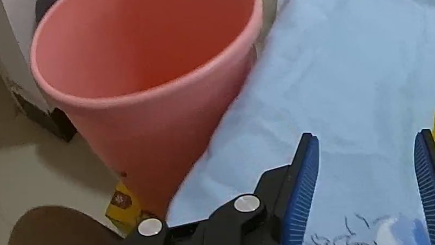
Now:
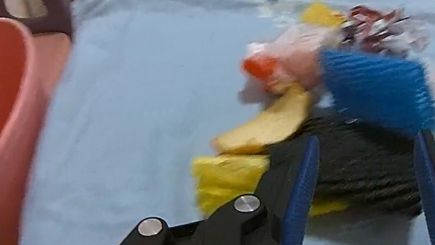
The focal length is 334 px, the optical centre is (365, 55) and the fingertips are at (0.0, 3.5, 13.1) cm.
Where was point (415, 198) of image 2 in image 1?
out of view
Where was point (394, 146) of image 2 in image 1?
out of view
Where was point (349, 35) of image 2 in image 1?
out of view
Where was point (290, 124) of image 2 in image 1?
out of view
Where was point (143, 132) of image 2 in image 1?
[368, 85]
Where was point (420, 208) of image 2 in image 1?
out of view
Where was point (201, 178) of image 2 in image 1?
out of view
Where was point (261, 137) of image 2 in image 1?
out of view
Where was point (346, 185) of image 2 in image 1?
out of view
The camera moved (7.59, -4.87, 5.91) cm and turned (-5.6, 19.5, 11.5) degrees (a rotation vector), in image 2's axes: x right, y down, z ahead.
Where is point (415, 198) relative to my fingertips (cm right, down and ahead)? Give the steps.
Match in image 1: out of view, so can't triangulate
Estimated depth: about 17.0 cm
Right of the camera: about 2.7 cm
Down from the camera: about 7.9 cm
Offset = (right, down, depth) - fingertips = (2.7, 7.9, 17.0) - (0.0, 3.5, 13.1) = (2.7, 4.4, 3.9) cm
Between the fingers? no
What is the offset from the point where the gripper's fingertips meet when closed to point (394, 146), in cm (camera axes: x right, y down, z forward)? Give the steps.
Match in image 1: out of view, so can't triangulate
Estimated depth: about 20.8 cm
Right of the camera = (x - centre x) * depth / focal length = (394 - 365) * 20.8 / 334 = 1.8 cm
Down from the camera = (y - centre y) * depth / focal length = (146 - 55) * 20.8 / 334 = 5.7 cm
Offset = (right, down, depth) - fingertips = (1.8, 5.7, 20.8) - (0.0, 3.5, 13.1) = (1.8, 2.2, 7.7) cm
Between the fingers? no
